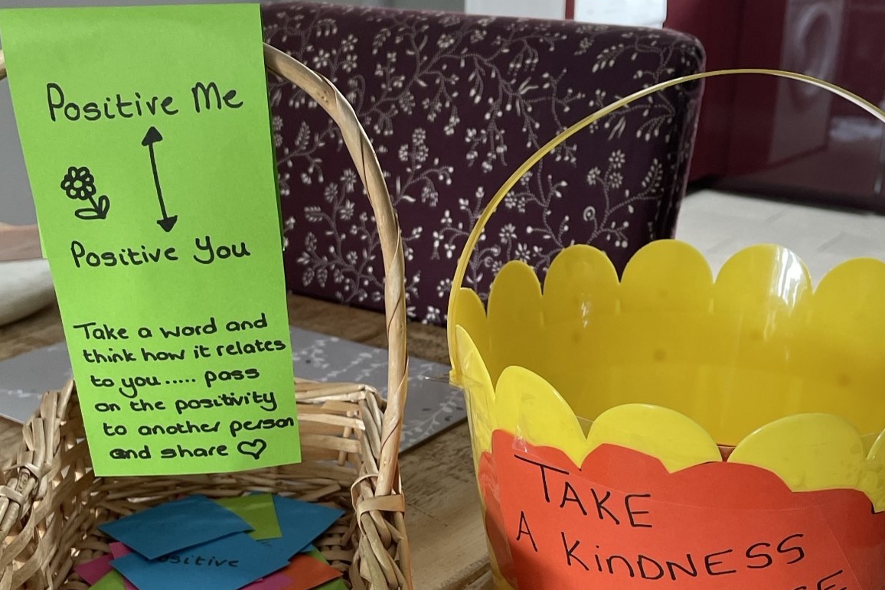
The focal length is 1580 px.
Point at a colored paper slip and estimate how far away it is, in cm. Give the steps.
Position in the image: (161, 229)
Edges: (115, 8), (209, 470)
Size in the image = √((209 - 115)² + (470 - 8)²) = 471 px
Physical size ≈ 20.3 cm
Depth = focal length · physical size / size in the image = 1580 · 20.3 / 471 = 68.1 cm
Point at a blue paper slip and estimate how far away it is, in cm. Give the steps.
Position in the image: (203, 568)
Edges: (127, 578), (288, 557)
Size in the image = √((288 - 127)² + (578 - 557)²) = 162 px
Physical size ≈ 7.8 cm
Depth = focal length · physical size / size in the image = 1580 · 7.8 / 162 = 76.1 cm
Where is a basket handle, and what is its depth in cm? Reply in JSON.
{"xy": [696, 78], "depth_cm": 77.6}
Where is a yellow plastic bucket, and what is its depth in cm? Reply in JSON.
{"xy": [715, 459], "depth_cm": 62.6}
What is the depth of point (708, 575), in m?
0.645
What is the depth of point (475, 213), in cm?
118.3
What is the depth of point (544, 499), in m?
0.667
